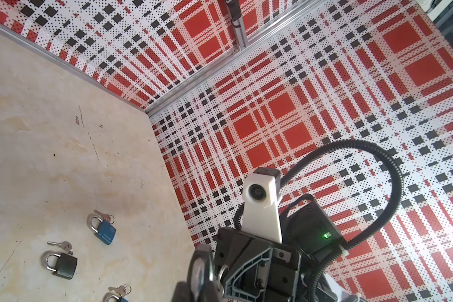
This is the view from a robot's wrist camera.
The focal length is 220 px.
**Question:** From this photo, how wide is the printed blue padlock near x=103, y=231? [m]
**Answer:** I'd say 0.062 m.

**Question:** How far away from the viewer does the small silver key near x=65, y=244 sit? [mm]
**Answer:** The camera is 370 mm from the small silver key near x=65, y=244.

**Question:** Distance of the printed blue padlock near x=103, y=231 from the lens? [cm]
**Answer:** Estimated at 43.8 cm.

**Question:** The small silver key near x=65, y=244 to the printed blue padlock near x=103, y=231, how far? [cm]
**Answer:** Somewhere around 7.8 cm.

